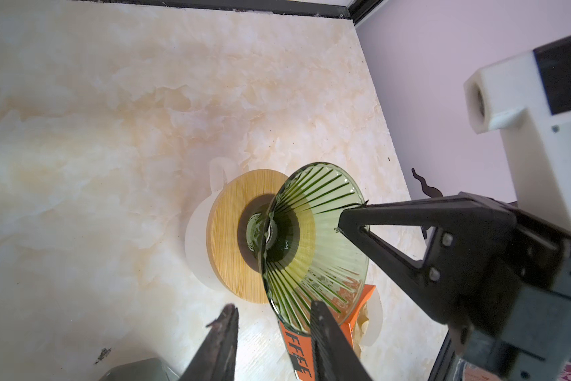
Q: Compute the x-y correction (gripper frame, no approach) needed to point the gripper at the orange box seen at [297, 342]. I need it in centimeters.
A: Right 3.1 cm and down 18.2 cm
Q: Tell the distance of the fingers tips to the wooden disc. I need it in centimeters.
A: 10.6 cm
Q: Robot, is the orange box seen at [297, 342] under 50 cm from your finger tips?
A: Yes
